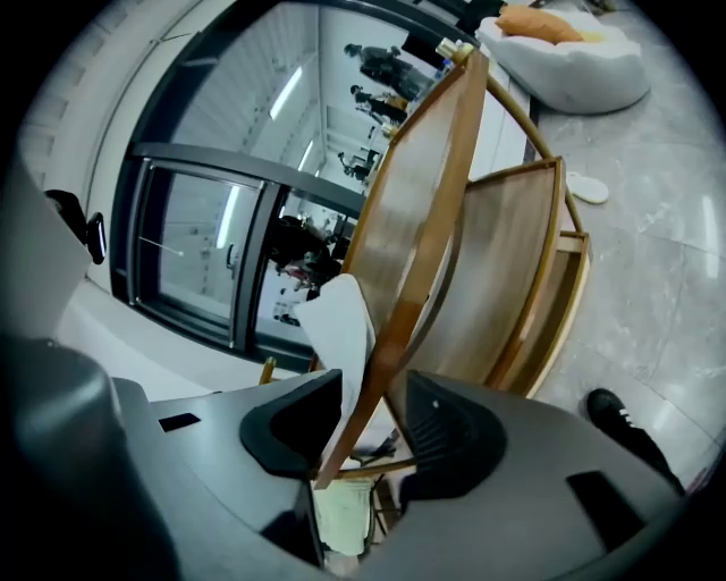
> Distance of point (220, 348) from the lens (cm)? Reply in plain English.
The camera is separated from point (220, 348) by 75.0 cm.
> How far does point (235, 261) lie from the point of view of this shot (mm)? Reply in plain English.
In this image, the depth of point (235, 261) is roughly 717 mm.
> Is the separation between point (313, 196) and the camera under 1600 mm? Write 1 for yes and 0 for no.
1
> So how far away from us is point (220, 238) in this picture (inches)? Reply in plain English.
The camera is separated from point (220, 238) by 29.3 in.
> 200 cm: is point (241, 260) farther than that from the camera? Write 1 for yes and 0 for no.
0
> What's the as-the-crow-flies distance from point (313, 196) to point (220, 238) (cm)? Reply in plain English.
Measured in 3D, the distance from point (313, 196) to point (220, 238) is 58.7 cm.
